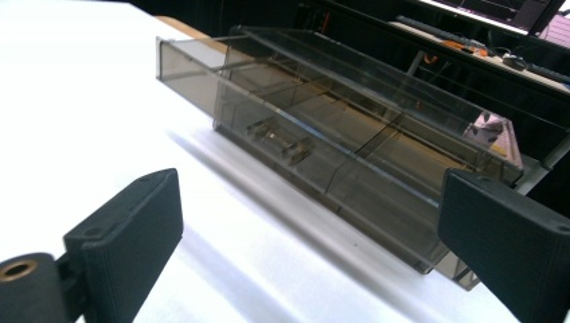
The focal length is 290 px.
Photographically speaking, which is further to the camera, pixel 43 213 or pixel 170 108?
pixel 170 108

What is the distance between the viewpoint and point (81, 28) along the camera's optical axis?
1.394 feet

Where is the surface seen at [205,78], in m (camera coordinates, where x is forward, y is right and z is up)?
(0.180, -0.049, 0.051)

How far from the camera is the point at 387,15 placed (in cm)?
156.9

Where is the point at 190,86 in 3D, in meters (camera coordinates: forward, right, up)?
(0.191, -0.062, 0.049)

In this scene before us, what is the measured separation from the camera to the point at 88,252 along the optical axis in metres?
0.06

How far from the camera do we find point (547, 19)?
47.32 inches

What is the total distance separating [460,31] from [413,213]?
1614mm

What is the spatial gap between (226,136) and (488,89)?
5.967 ft

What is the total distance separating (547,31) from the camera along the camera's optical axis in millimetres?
1226

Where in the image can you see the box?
(336, 141)

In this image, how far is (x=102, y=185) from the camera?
0.676ft

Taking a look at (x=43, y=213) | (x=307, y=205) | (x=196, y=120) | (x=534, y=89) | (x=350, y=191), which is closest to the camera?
(x=350, y=191)

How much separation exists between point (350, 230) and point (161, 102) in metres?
0.24

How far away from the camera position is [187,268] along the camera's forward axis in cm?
17.4

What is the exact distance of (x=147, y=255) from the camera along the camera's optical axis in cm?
7.2

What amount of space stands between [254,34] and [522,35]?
1.55m

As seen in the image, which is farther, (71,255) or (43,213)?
(43,213)
